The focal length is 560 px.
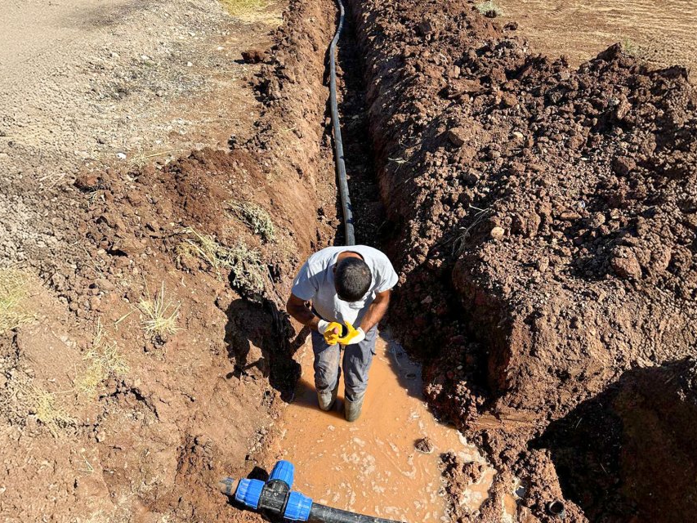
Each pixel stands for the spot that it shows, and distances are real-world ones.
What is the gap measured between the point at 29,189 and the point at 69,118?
141 cm

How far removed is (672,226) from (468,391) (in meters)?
2.17

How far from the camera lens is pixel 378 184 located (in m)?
6.73

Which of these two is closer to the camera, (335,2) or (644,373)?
(644,373)

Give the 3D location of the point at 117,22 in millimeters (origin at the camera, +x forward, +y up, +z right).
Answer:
(8011, 3369, -3245)

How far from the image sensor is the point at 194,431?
4033 millimetres

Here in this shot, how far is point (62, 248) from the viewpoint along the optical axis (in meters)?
4.27

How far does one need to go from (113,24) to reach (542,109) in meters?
5.97

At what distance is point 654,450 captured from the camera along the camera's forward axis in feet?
12.8

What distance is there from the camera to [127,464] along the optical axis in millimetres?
3712

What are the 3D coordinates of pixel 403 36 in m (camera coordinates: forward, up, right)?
(8.40, 3.41, 0.84)

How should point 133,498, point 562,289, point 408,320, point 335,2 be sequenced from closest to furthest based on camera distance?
point 133,498, point 562,289, point 408,320, point 335,2

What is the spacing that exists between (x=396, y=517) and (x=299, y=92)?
5335 mm

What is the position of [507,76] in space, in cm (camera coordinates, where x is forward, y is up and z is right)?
(704, 237, 205)

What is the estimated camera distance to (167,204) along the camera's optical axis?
494cm

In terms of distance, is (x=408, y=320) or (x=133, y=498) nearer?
(x=133, y=498)

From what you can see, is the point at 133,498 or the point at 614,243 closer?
the point at 133,498

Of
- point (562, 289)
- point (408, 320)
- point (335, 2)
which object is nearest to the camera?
point (562, 289)

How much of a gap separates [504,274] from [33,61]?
5.92m

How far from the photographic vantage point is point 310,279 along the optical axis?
3.76 meters

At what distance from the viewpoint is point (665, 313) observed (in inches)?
166

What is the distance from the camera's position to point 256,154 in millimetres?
5952

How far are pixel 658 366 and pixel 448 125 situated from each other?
131 inches
